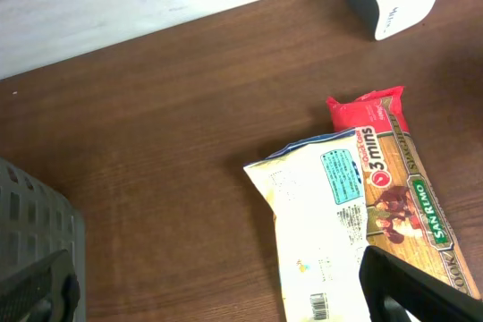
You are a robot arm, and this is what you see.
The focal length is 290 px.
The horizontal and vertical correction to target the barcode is 11 centimetres right and 19 centimetres down.
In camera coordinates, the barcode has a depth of 30 centimetres.
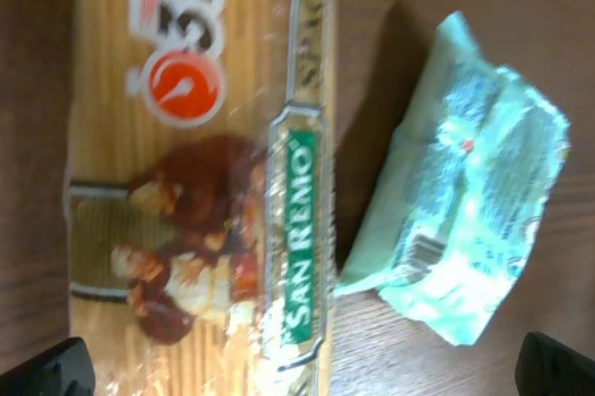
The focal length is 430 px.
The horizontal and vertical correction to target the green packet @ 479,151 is 7 centimetres right and 1 centimetre up.
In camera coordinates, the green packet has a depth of 18 centimetres.
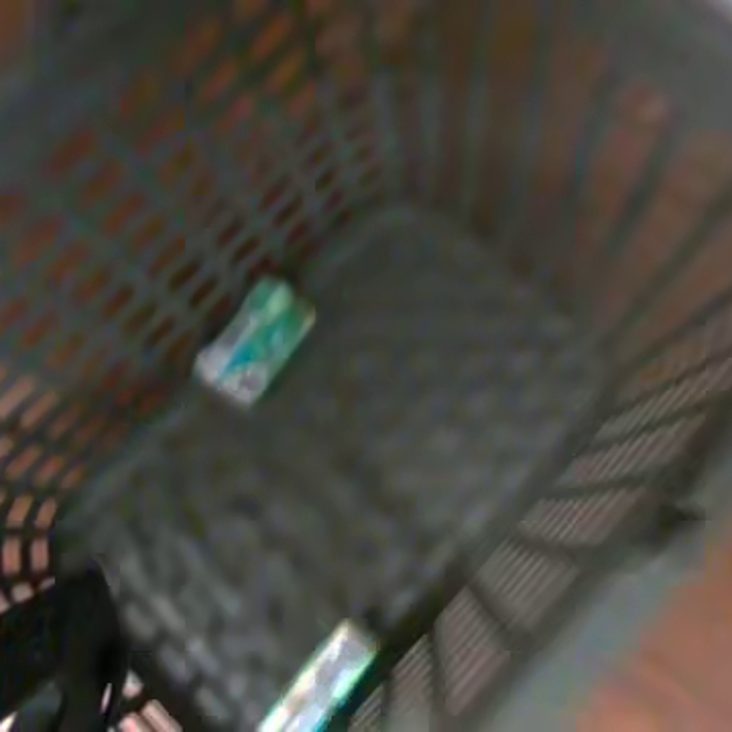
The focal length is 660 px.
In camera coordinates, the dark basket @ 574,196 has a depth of 35 centimetres.
